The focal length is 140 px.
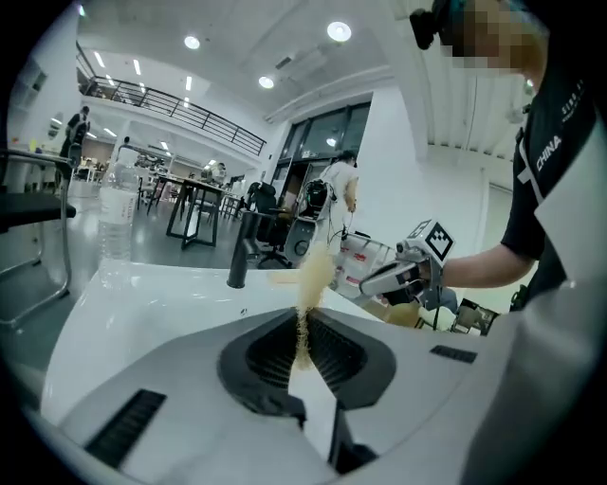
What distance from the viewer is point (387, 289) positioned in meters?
0.220

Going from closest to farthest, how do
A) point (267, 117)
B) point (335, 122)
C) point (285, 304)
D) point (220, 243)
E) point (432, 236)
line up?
point (432, 236) < point (285, 304) < point (220, 243) < point (335, 122) < point (267, 117)

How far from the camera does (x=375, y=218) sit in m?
2.376

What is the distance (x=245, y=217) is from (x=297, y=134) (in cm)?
592.7

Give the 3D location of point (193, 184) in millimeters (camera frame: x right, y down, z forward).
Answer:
(-1199, -625, 1314)

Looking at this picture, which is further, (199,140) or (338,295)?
(199,140)

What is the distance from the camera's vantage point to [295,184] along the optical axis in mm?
4504

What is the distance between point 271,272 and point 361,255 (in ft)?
5.597

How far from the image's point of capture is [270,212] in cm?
176.8

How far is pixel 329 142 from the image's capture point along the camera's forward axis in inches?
144.69

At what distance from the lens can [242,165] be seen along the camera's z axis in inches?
207.19

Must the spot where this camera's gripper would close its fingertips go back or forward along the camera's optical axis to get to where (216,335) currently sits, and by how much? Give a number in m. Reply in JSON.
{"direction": "back", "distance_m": 0.055}

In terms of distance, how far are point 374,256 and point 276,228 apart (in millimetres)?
1367

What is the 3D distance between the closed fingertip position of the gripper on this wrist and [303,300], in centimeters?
1.0

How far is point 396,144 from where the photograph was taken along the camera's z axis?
214.4 centimetres

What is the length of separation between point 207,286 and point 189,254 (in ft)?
4.854

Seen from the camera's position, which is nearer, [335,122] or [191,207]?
[191,207]

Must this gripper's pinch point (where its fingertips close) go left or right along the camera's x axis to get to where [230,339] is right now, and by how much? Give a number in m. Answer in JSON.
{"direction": "left", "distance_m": 0.040}

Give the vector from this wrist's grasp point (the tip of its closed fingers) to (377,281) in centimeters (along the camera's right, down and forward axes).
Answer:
(12.5, 2.0, 12.0)

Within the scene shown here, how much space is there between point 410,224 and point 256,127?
6268 millimetres

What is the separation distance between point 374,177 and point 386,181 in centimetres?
26.1

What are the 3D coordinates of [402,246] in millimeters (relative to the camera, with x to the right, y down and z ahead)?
(202, 13, 252)

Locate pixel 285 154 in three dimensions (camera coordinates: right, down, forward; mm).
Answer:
(-650, -3327, 5065)

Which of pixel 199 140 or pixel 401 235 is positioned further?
pixel 199 140

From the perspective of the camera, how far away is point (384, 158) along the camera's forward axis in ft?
7.616

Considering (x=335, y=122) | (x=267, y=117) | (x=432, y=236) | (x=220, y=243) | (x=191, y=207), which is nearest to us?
(x=432, y=236)

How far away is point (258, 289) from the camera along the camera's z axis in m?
0.346
